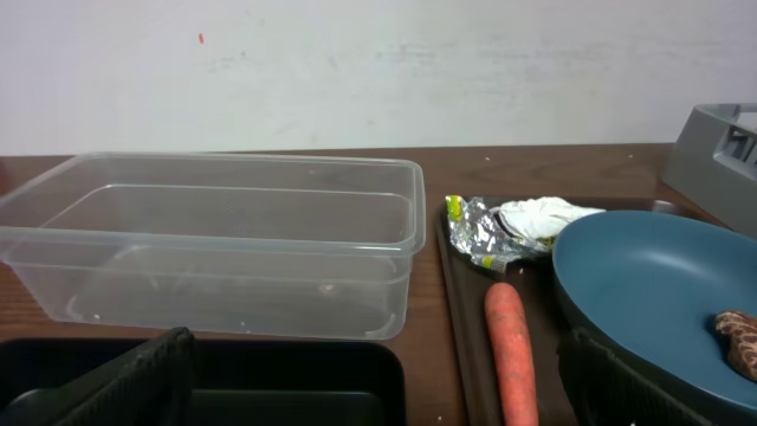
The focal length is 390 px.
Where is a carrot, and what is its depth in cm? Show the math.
Location: (503, 307)
Edge pixels: (494, 358), (530, 352)
Size in the image = sqrt((530 - 494)**2 + (358 - 352)**2) = 36 px
Actual size ~ 2.5 cm
Depth = focal length * actual size / size in the image = 390 * 2.5 / 36 = 27.1 cm
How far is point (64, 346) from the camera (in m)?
0.242
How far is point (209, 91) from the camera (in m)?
0.559
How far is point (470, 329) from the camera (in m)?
0.307
